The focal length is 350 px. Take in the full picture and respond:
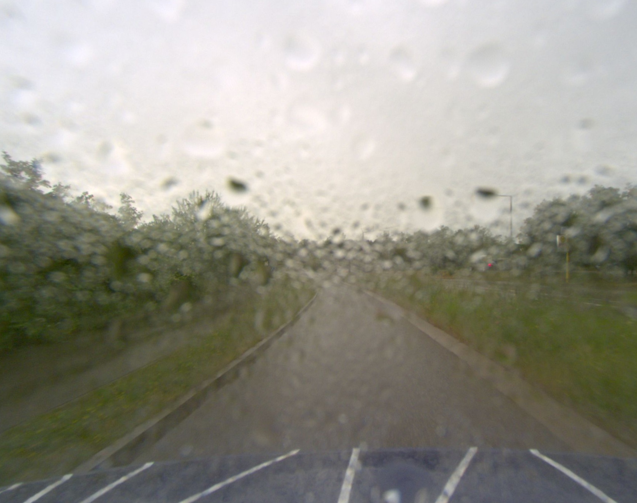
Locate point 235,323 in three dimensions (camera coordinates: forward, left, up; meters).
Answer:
(8.65, 1.96, -1.79)

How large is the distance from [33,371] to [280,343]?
450 centimetres

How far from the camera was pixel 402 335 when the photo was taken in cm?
884

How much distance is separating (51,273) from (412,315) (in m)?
10.6

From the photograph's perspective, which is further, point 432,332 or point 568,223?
point 568,223

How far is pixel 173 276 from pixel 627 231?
26.2 metres

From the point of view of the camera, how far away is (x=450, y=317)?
27.6 feet

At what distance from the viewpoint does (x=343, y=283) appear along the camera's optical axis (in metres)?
42.4

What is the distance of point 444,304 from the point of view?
11101 millimetres

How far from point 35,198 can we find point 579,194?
55.0 meters

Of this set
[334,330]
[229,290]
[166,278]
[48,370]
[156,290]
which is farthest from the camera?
[229,290]

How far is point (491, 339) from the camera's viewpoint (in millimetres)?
6152

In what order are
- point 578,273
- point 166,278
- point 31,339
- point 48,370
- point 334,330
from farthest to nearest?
point 578,273 → point 166,278 → point 334,330 → point 31,339 → point 48,370

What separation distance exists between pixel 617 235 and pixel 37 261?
2762 centimetres

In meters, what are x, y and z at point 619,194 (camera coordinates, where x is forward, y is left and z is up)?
(20.99, -20.03, 3.78)

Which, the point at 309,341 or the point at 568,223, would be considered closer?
the point at 309,341

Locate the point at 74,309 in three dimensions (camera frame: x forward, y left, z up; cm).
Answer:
(1036, 664, -164)

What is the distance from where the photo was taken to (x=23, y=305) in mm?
8177

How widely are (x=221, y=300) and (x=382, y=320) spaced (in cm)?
933

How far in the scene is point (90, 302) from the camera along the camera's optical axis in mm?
10102

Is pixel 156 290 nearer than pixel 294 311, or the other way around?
pixel 294 311

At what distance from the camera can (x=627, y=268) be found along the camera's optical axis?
763 inches

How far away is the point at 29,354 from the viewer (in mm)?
7569
